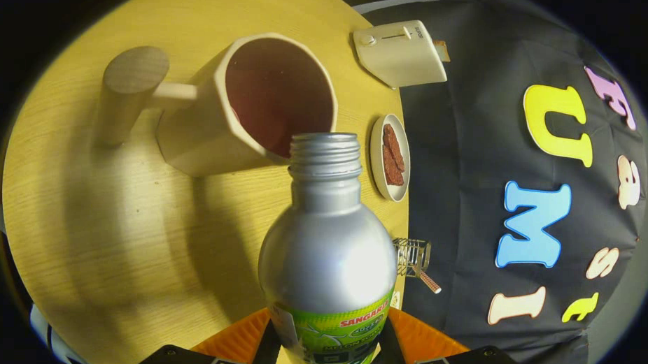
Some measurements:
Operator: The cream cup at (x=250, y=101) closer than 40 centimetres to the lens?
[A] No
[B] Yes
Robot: [B]
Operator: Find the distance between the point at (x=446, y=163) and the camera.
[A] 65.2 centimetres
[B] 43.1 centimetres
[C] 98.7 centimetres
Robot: [A]
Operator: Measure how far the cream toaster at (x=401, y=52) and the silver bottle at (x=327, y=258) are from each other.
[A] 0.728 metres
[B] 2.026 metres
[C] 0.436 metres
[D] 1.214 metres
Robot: [C]
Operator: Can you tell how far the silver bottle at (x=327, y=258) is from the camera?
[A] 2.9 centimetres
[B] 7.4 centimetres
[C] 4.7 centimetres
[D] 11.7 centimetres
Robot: [B]
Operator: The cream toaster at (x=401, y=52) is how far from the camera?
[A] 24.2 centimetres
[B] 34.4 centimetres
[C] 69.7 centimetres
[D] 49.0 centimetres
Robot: [B]
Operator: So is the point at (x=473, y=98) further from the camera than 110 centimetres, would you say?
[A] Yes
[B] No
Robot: [B]
